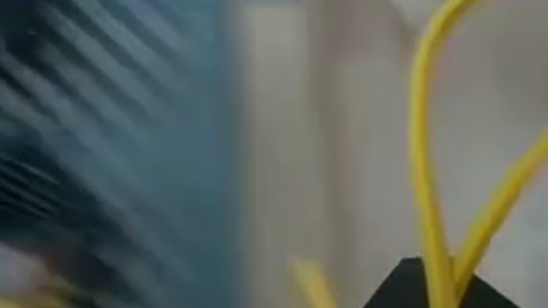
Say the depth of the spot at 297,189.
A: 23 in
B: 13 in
B
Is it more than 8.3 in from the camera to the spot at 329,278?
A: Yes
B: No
A
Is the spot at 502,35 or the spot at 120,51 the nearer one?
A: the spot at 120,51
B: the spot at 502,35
A
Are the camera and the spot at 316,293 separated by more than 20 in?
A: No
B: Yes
A
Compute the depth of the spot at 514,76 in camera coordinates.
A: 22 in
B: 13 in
B
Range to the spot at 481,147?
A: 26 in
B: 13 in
B
